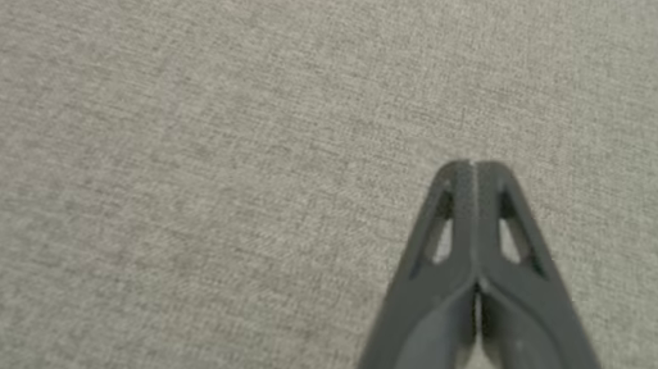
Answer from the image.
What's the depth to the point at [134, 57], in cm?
17.7 centimetres
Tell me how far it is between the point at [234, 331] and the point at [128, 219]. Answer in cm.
3.4 centimetres
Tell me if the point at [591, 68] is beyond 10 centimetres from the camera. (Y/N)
Y
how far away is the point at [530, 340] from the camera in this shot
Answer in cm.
6.8 centimetres
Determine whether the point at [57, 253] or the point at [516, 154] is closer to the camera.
The point at [57, 253]
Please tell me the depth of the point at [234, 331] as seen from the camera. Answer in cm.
13.9 centimetres
